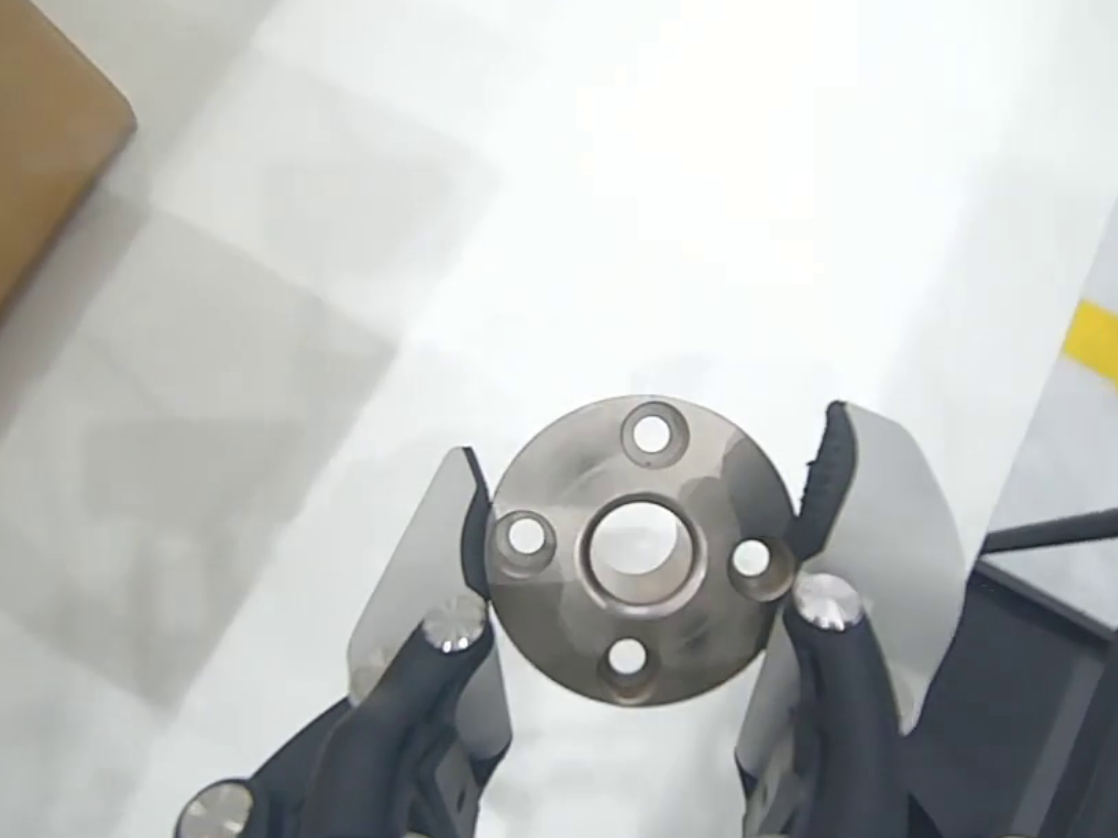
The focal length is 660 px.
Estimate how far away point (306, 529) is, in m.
0.23
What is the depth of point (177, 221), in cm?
24.3
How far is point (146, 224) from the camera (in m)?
0.24
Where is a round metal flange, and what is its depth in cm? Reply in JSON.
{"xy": [665, 620], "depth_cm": 10.9}
